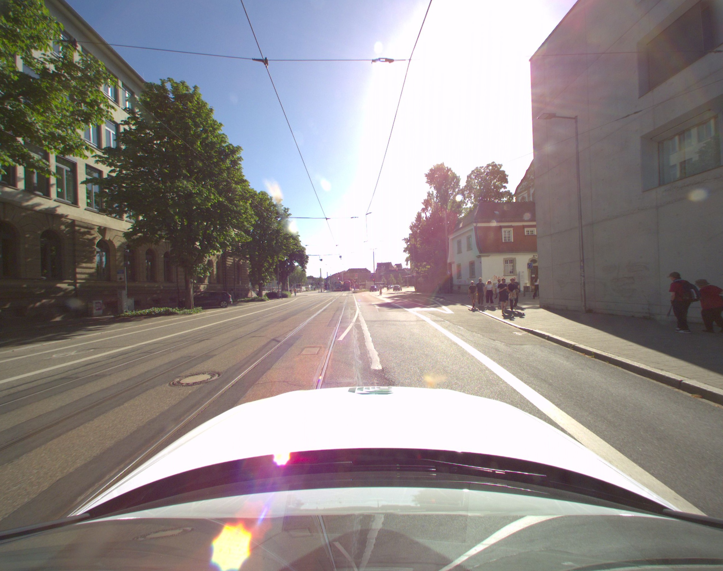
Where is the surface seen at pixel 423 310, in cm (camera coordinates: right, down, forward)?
(343, 158, 1625)

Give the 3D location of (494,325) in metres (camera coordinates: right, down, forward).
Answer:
(4.91, 1.58, 10.34)

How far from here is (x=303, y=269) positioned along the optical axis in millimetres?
48978

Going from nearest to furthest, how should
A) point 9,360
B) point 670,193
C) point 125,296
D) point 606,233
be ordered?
point 9,360
point 670,193
point 606,233
point 125,296

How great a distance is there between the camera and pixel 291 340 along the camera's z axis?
26.0 ft

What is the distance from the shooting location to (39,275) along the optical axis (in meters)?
15.3

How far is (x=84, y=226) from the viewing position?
703 inches

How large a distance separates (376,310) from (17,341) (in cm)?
1524

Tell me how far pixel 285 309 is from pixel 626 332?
18039 mm

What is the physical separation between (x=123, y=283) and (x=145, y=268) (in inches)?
115

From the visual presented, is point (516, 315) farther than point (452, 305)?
No

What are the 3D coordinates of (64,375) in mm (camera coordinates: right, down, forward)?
(-6030, 1801, 5400)

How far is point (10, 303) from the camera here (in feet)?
45.3

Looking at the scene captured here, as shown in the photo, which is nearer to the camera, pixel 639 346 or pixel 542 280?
pixel 639 346

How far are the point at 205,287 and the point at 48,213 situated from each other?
17.2m

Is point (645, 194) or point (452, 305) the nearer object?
point (645, 194)

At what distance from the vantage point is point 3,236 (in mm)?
14011

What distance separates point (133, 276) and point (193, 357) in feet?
72.7

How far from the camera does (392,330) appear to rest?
9140 millimetres

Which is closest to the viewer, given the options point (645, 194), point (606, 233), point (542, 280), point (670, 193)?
point (670, 193)

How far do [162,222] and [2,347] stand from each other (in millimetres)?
9436

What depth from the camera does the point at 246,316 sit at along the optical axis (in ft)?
53.4

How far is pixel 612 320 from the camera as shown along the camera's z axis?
9395 millimetres
